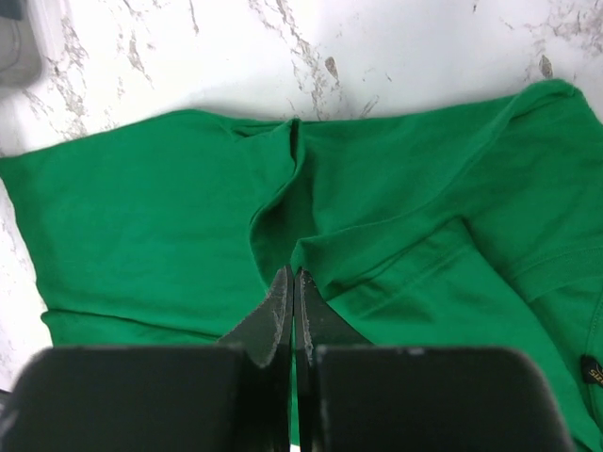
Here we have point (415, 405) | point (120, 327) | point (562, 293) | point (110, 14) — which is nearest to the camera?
point (415, 405)

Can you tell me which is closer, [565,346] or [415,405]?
[415,405]

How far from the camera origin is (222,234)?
0.325 meters

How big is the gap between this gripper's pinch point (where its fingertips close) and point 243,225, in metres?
0.171

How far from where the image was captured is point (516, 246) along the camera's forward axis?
22.2cm

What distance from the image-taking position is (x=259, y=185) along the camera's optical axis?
292mm

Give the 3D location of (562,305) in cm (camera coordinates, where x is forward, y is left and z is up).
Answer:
(22.1, -16.0, -4.8)

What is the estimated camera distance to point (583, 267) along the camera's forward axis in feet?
0.682

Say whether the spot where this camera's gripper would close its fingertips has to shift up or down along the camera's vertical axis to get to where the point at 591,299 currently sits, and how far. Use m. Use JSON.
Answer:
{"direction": "down", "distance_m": 0.022}

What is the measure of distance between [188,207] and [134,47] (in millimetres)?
150

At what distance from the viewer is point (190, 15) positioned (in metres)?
0.293

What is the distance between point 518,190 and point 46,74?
450mm

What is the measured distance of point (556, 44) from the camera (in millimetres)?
200

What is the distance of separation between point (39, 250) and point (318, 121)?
1.335ft

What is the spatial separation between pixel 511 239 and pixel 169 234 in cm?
28.6

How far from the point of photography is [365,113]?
0.253m

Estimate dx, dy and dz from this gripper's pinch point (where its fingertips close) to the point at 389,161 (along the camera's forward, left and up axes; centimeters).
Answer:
(9.6, -6.2, 6.4)

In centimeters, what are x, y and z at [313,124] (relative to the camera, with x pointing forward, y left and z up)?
(26.6, -1.0, 7.4)

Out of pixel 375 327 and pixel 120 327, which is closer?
pixel 375 327

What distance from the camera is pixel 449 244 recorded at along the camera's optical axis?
0.773 ft

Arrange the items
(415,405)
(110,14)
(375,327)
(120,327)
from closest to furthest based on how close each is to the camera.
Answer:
(415,405), (375,327), (110,14), (120,327)

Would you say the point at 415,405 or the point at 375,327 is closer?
the point at 415,405

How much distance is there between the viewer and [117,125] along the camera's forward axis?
0.355m

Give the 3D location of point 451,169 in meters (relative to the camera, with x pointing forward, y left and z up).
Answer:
(0.228, -0.094, 0.035)

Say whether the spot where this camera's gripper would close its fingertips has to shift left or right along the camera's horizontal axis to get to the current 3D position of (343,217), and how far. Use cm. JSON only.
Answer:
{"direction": "right", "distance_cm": 3.3}

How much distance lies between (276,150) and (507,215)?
161 mm

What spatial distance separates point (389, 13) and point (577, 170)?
0.480ft
